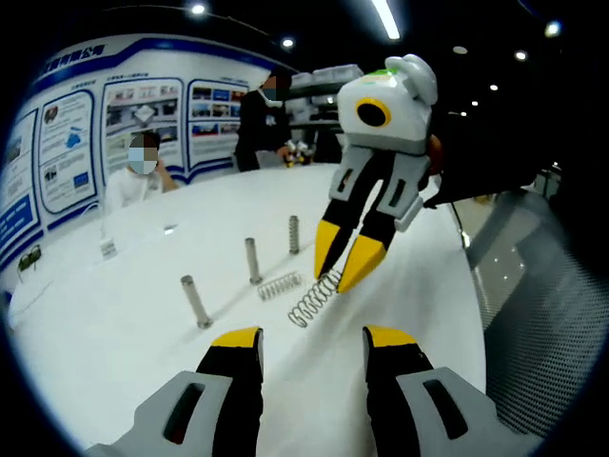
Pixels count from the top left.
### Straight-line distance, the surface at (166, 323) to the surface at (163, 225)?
14.0 inches

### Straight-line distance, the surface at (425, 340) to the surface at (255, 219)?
15.6 inches

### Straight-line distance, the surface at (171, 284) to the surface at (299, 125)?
101.4 inches

